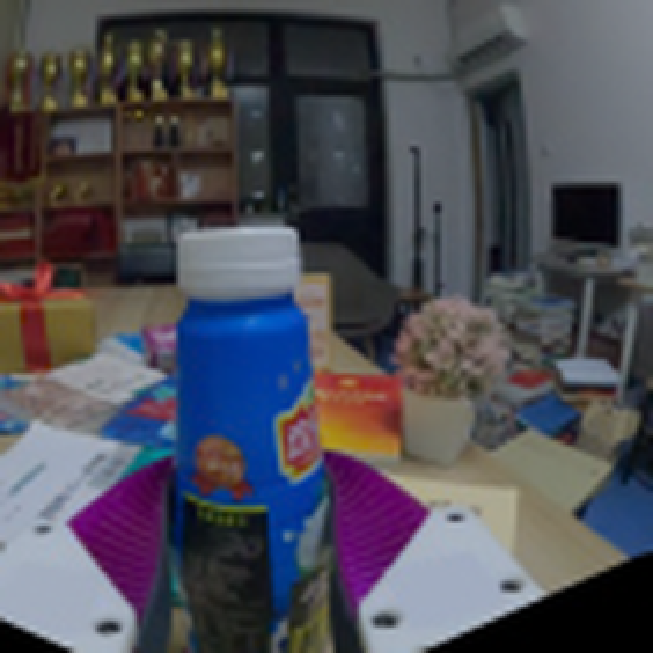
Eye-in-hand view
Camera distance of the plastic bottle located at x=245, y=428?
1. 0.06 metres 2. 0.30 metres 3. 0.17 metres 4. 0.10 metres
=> 4
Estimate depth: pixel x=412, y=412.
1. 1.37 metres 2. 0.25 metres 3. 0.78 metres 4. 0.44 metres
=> 4
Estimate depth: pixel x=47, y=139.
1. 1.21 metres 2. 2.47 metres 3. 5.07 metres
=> 2
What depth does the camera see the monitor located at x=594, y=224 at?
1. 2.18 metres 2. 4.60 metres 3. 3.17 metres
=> 1
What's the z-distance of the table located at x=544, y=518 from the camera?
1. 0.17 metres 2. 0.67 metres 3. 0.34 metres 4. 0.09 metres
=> 3
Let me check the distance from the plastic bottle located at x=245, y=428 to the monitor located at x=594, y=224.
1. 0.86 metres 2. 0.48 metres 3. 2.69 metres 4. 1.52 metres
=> 3
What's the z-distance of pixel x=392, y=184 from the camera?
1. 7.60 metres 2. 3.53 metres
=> 2
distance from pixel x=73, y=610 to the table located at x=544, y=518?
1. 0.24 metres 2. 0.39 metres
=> 2
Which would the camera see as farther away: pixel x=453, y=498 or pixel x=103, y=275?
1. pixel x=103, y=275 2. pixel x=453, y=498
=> 1
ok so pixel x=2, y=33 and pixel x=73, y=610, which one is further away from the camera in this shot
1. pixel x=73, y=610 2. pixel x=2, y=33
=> 2
